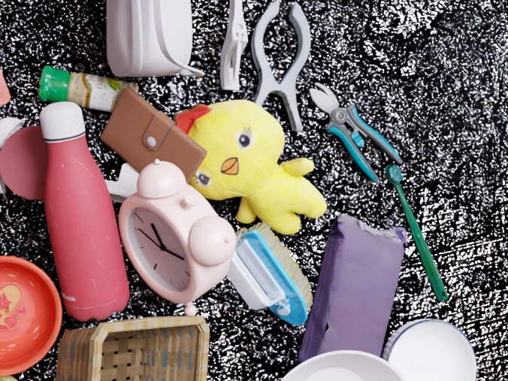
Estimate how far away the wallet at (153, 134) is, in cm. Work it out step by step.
Edge pixels: (111, 112), (194, 174)
Actual size across the view ≈ 11.9 cm
Size in pixels = √((194 − 111)² + (174 − 112)²) = 104 px
Focal length ≈ 690 px
Distance = focal length × actual size / size in pixels = 690 × 11.9 / 104 = 79.0 cm
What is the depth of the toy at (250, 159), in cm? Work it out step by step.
Edge pixels: (193, 106), (299, 230)
Actual size across the view ≈ 19.1 cm
Size in pixels = √((299 − 193)² + (230 − 106)²) = 163 px
Distance = focal length × actual size / size in pixels = 690 × 19.1 / 163 = 80.9 cm
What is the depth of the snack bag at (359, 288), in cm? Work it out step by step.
Edge pixels: (340, 215), (302, 362)
Actual size across the view ≈ 18.7 cm
Size in pixels = √((340 − 302)² + (362 − 215)²) = 152 px
Distance = focal length × actual size / size in pixels = 690 × 18.7 / 152 = 84.9 cm
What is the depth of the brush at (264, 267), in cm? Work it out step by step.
Edge pixels: (237, 232), (303, 323)
Actual size across the view ≈ 13.3 cm
Size in pixels = √((303 − 237)² + (323 − 232)²) = 112 px
Distance = focal length × actual size / size in pixels = 690 × 13.3 / 112 = 81.9 cm
